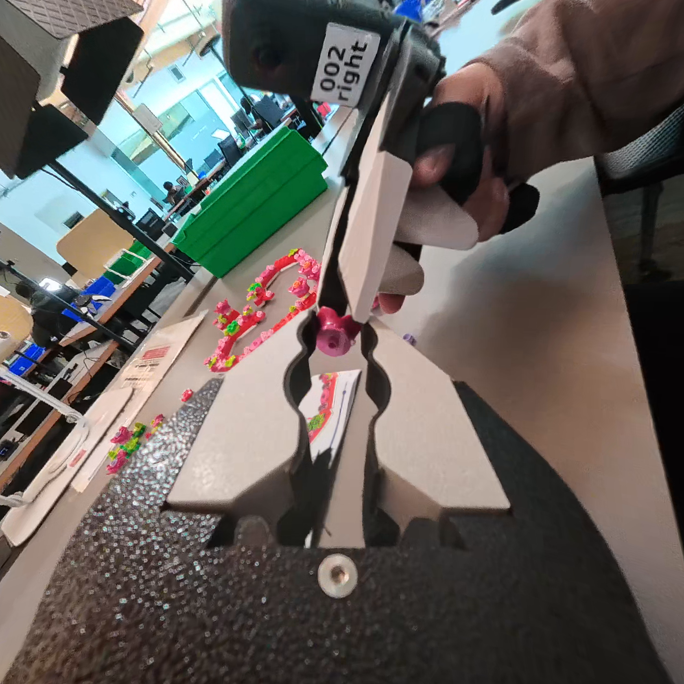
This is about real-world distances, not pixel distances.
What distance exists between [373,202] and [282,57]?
0.393 feet

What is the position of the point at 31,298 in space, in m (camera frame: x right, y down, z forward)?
(-1.881, -0.263, 1.953)

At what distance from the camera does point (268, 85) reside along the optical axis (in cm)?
18.8

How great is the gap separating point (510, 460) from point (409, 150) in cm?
11.7

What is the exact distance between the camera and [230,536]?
0.062 m

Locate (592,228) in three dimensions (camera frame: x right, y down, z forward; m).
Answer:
(0.145, -0.066, 0.194)

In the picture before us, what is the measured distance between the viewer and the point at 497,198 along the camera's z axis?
0.606ft

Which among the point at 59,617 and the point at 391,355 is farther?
the point at 391,355

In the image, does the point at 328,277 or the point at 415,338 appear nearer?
the point at 328,277

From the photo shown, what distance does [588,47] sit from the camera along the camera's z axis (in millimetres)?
173

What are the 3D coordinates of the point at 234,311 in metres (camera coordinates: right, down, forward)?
(-0.142, -0.040, 0.432)

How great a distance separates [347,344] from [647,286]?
273 mm

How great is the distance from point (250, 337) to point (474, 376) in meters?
0.265

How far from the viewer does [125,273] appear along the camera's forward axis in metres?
1.940

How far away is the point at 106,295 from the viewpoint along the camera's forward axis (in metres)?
1.896

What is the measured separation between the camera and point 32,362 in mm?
2959

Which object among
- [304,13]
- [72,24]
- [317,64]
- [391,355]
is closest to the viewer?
[391,355]

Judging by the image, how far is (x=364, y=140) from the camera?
0.576 ft

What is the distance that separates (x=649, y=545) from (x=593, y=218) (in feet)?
0.572

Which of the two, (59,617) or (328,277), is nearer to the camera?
(59,617)

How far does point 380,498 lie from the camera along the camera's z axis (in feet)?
0.241

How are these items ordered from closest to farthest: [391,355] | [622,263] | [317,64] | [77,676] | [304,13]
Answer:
[77,676] < [391,355] < [304,13] < [317,64] < [622,263]
